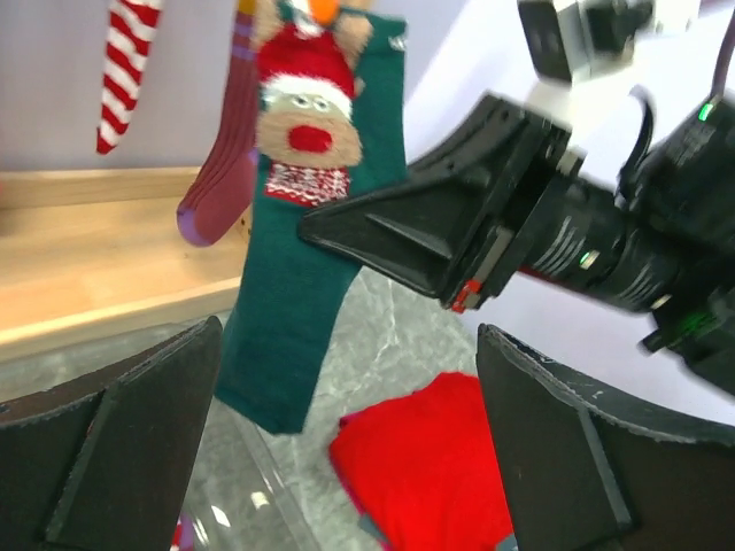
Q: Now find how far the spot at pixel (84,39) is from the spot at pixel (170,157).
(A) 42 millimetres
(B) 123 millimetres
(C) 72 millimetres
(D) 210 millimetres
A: D
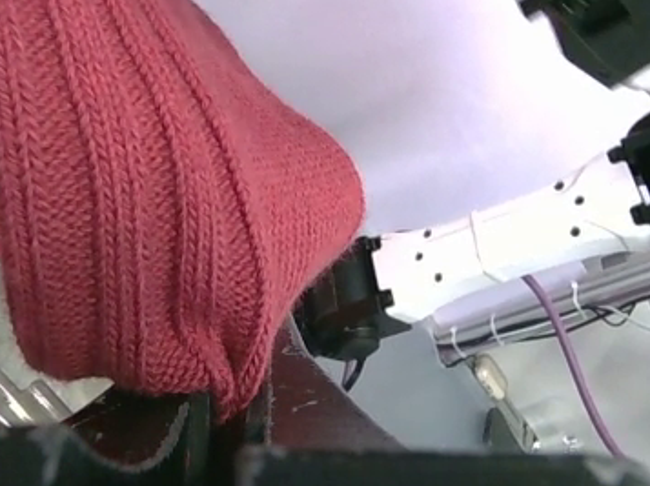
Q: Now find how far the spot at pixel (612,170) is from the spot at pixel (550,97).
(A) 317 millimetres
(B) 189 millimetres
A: A
